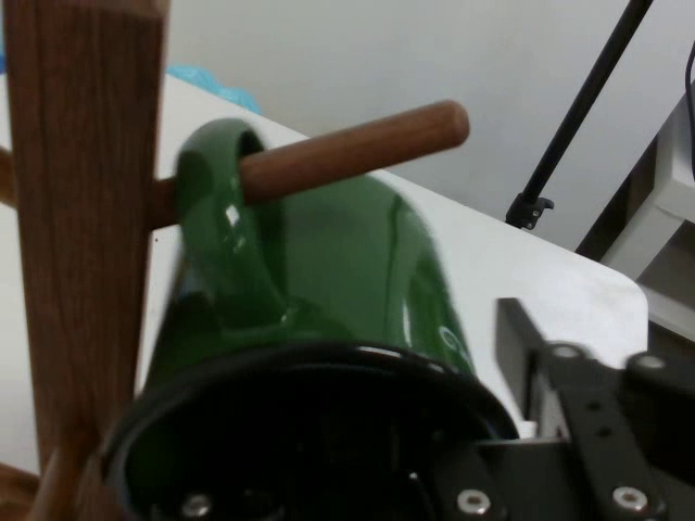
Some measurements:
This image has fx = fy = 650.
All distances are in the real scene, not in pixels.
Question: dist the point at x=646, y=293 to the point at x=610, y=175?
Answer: Around 21.9cm

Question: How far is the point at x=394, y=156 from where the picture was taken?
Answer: Around 12.4cm

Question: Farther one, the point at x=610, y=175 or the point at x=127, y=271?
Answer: The point at x=610, y=175

